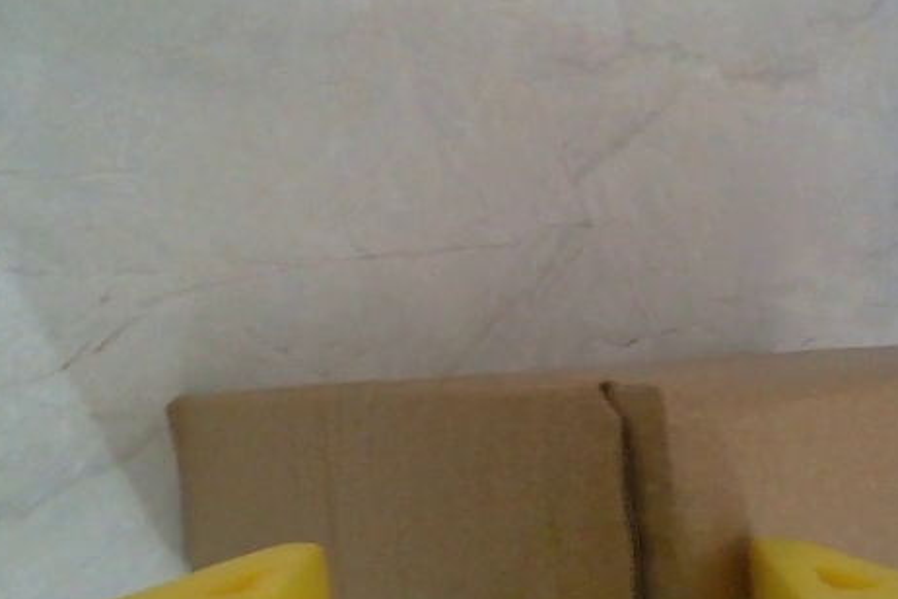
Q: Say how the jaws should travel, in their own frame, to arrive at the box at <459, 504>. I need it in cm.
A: 1.0 to the left; 0.2 up; 1.2 forward
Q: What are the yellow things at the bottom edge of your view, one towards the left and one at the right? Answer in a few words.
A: Your gripper's fingers
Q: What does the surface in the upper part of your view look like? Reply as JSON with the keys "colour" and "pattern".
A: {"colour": "pale grey-beige", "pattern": "marble-like veins"}
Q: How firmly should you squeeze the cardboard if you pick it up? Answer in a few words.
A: Gently, to avoid crushing it.
